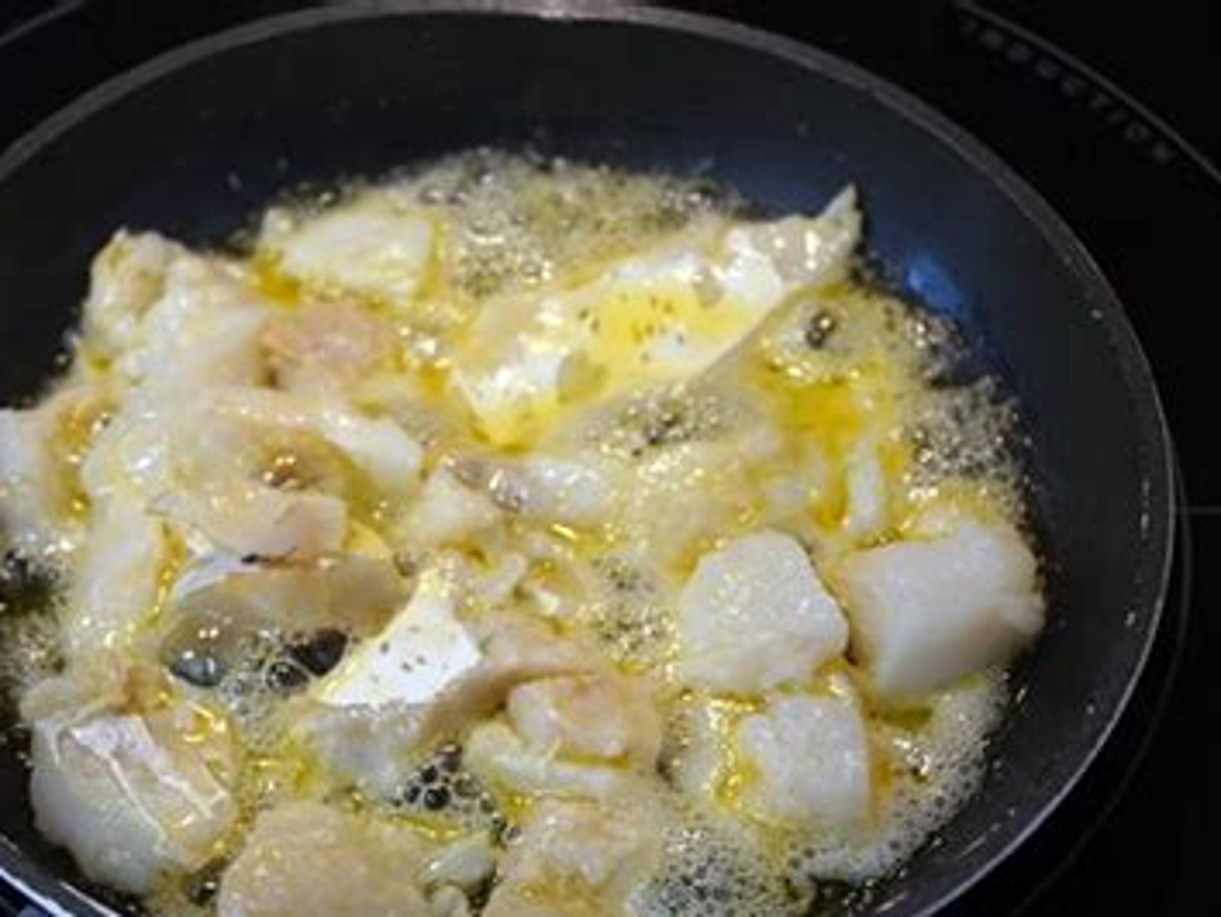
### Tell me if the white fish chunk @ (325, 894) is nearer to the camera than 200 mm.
No.

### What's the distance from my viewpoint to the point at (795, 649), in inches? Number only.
22.1

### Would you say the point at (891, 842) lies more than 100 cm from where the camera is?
No.

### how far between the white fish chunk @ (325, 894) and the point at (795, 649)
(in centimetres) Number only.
9.9

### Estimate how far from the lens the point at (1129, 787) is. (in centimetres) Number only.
55.6

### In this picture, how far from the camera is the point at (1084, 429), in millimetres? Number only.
585

